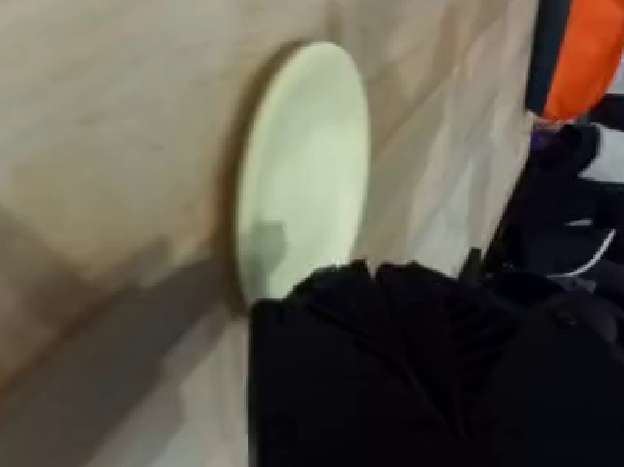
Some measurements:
(1) Work out how far the surface at (x=297, y=163) is from the camera's viewpoint.
Solution: 23.4 cm
(2) Work out how far the surface at (x=274, y=157) is from the camera's viewpoint.
Solution: 21.4 cm
(3) Work out how far the surface at (x=466, y=150) is from the camera's viewpoint.
Solution: 55.2 cm
(4) Work out how far the surface at (x=61, y=404) is from the camera's viewpoint.
Solution: 14.0 cm
(5) Work out how far the surface at (x=416, y=70) is from the camera's viewpoint.
Solution: 36.5 cm
